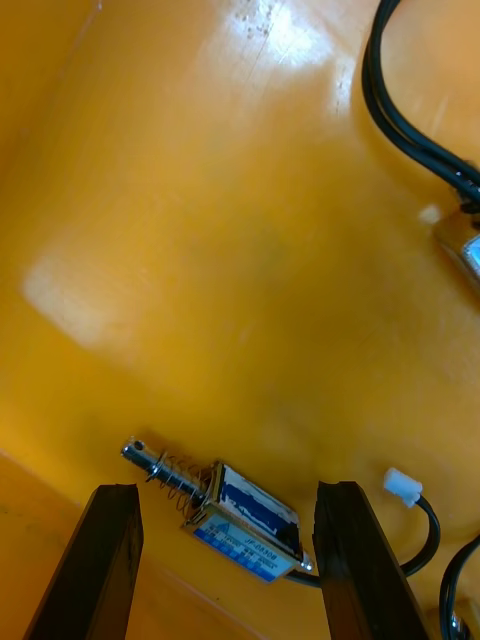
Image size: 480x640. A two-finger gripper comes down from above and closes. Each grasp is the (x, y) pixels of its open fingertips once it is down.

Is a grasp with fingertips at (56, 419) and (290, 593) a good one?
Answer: No

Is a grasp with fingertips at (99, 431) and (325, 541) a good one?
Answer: Yes

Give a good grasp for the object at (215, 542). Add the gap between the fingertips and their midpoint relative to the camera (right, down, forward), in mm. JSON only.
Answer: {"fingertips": [[171, 529], [258, 446]], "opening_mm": 42, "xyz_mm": [-5, 50, 107]}

